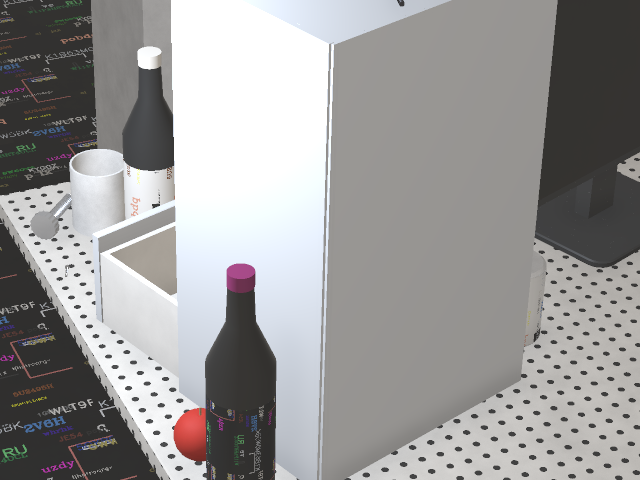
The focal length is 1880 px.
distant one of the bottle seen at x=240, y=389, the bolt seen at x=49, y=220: the bolt
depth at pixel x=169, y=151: 2.41 m
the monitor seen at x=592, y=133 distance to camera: 2.51 m
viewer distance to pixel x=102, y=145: 4.07 m
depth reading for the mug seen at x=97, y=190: 2.52 m
